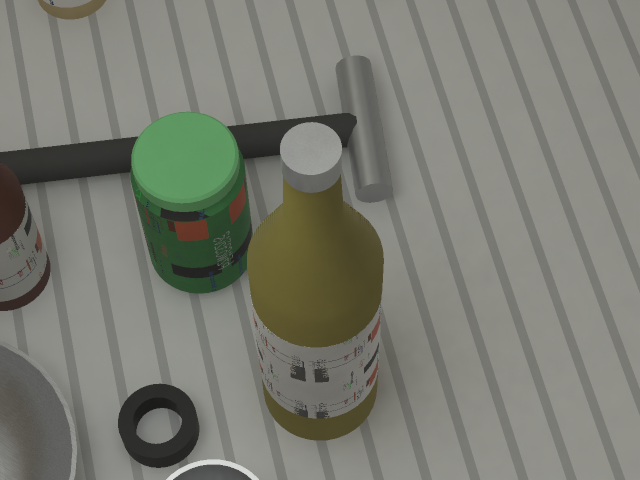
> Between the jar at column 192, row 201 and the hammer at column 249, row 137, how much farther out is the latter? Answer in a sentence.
The distance from the camera to the hammer at column 249, row 137 exceeds that to the jar at column 192, row 201 by 0.142 m.
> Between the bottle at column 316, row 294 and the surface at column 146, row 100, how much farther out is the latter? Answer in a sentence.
The distance from the camera to the surface at column 146, row 100 exceeds that to the bottle at column 316, row 294 by 0.304 m.
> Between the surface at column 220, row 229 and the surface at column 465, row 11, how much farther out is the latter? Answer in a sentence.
The distance from the camera to the surface at column 465, row 11 exceeds that to the surface at column 220, row 229 by 0.186 m.
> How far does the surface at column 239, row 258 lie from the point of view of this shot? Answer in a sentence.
From the lens, the surface at column 239, row 258 is about 0.968 m away.
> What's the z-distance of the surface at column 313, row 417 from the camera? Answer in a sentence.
The surface at column 313, row 417 sits 0.902 m from the camera.
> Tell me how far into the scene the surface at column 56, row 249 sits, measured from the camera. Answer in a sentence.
The range from the camera to the surface at column 56, row 249 is 1.008 m.
